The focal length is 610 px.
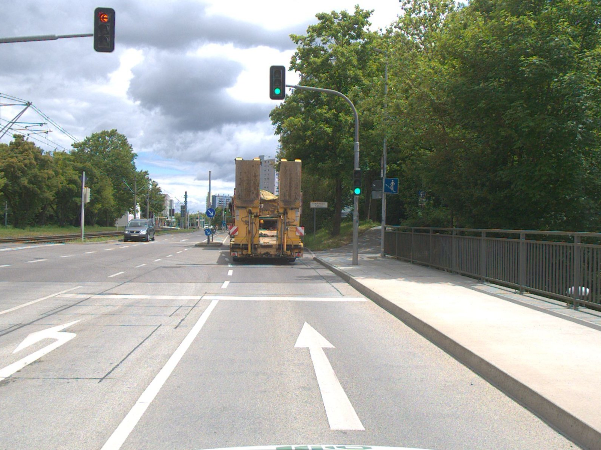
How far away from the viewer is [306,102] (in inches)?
1329

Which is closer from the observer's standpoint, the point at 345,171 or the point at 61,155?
the point at 345,171

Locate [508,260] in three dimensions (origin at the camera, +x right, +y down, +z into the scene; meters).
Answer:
(4.39, 0.73, 12.89)

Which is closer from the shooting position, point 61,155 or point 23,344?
point 23,344

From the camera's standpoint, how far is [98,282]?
15.1 meters

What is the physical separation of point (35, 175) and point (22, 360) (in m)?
53.2

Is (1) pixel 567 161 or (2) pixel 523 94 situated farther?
(2) pixel 523 94

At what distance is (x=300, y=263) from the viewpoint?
22313mm

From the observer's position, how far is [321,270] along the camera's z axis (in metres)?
19.2

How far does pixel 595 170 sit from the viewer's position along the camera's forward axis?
17.2 m

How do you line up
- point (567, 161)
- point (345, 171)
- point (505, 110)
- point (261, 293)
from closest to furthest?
1. point (261, 293)
2. point (567, 161)
3. point (505, 110)
4. point (345, 171)

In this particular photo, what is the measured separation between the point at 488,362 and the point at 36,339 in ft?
18.3

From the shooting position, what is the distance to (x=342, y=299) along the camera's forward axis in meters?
12.2

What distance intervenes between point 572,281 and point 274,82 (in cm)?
1197

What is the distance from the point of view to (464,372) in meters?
6.37

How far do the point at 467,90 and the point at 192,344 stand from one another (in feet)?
38.1

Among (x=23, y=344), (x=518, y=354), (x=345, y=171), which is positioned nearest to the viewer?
(x=518, y=354)

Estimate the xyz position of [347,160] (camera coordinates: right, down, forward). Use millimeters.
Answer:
(2624, -3433, 33887)

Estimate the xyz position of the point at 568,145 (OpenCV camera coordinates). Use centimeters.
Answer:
(672, -191, 1530)

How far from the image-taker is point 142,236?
4348 centimetres

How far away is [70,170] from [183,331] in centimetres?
6681

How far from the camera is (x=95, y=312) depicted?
400 inches

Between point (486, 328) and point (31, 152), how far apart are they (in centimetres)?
5515
